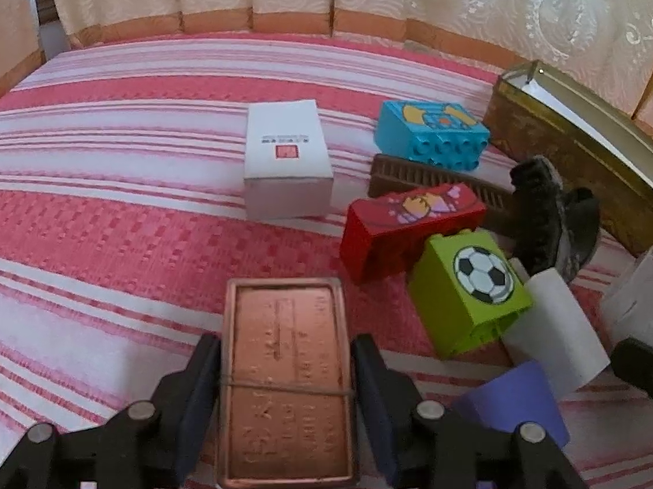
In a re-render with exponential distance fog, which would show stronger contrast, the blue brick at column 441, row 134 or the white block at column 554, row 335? the white block
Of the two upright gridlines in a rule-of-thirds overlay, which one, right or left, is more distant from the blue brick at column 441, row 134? left
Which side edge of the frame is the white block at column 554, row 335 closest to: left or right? right
